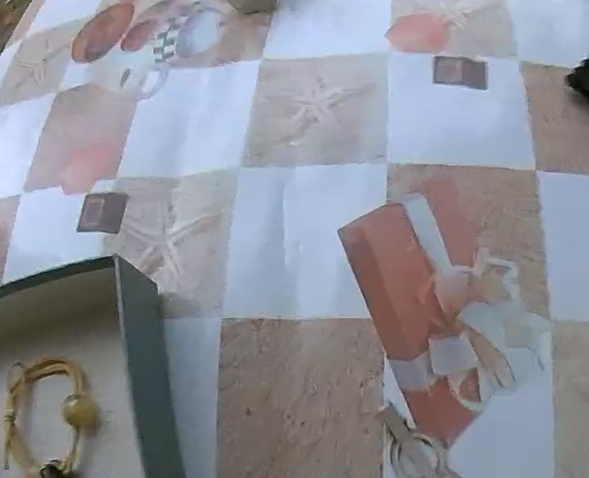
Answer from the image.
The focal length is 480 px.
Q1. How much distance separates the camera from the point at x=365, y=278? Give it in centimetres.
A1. roughly 18.1 centimetres

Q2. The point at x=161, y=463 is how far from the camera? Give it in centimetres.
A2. roughly 14.8 centimetres

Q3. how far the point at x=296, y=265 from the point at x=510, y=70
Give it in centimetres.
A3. roughly 13.9 centimetres

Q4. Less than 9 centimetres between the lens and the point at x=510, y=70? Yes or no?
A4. no

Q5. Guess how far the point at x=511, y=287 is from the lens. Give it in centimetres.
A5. roughly 16.9 centimetres

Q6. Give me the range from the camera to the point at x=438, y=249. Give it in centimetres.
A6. roughly 18.0 centimetres

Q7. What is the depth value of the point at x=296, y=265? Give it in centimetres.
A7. roughly 18.8 centimetres

